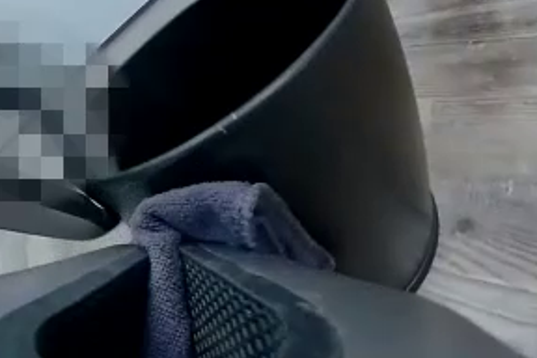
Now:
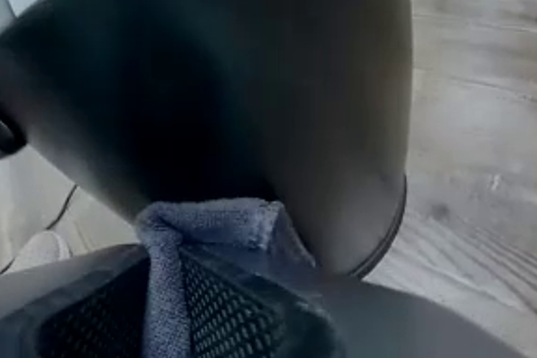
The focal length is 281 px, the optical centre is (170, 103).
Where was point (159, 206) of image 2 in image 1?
moved
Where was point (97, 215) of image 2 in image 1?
hidden
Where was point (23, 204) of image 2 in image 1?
hidden
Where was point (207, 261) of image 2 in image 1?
on the gripper
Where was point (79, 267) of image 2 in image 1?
on the gripper
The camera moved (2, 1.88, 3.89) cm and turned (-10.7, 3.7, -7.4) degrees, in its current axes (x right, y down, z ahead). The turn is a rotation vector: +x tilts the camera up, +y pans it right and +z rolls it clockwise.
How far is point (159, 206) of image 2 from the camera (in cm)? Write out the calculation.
Match in image 1: it moved, so can't triangulate
Depth ≈ 10.8 cm
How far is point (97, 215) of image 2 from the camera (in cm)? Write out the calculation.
Match in image 1: hidden, so can't triangulate
Depth ≈ 36.7 cm
